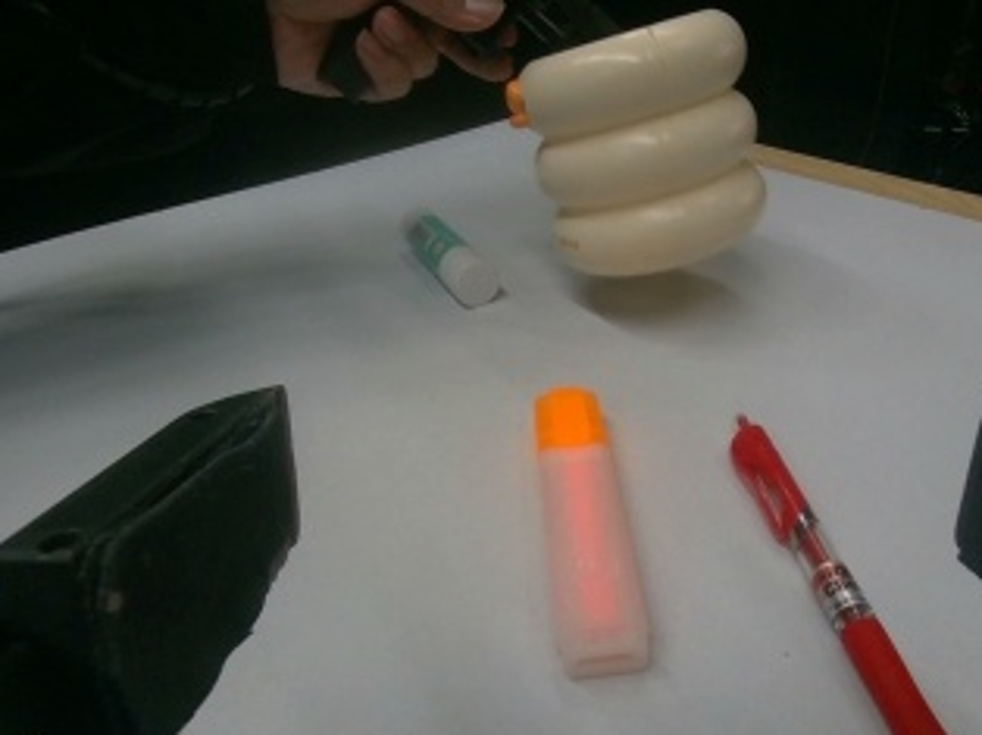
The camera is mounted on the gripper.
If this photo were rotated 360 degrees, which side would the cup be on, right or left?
right
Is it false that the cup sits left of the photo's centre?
yes
